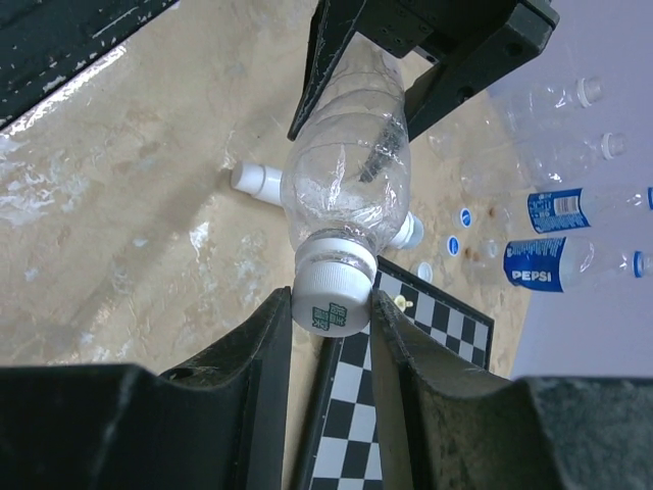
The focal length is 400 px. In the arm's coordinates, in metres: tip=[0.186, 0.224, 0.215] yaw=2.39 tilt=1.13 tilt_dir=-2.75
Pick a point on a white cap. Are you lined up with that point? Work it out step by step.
White cap: at (332, 306)
Going straight down, the gripper lands at: (330, 299)
Gap right in the image ≈ -0.006 m
Gap up in the image ≈ -0.002 m
Image right, in the arm's axes = (cos(yaw), sin(yaw)) = (cos(2.39), sin(2.39)) = (-0.731, 0.683)
Image up, in the arm's axes = (-sin(yaw), cos(yaw)) = (-0.683, -0.731)
Move = gap right · image right + gap up · image up = -0.006 · (-0.731, 0.683) + (-0.002) · (-0.683, -0.731) = (0.006, -0.003) m
New position = tip + move = (0.186, 0.224) + (0.006, -0.003) = (0.192, 0.221) m
Distance to move = √(0.006² + (-0.003)²) = 0.007 m
Lined up (within 0.02 m)? 0.007 < 0.02, so yes
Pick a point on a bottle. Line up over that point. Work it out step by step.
Bottle: at (345, 179)
Going straight down, the gripper lands at: (330, 299)
Gap right in the image ≈ 0.008 m
Gap up in the image ≈ 0.047 m
Image right, in the arm's axes = (cos(yaw), sin(yaw)) = (cos(2.39), sin(2.39)) = (-0.731, 0.683)
Image up, in the arm's axes = (-sin(yaw), cos(yaw)) = (-0.683, -0.731)
Move = gap right · image right + gap up · image up = 0.008 · (-0.731, 0.683) + 0.047 · (-0.683, -0.731) = (-0.038, -0.029) m
New position = tip + move = (0.186, 0.224) + (-0.038, -0.029) = (0.148, 0.195) m
Distance to move = √((-0.038)² + (-0.029)²) = 0.048 m
Already lined up (within 0.02 m)? 0.048 ≥ 0.02, so no
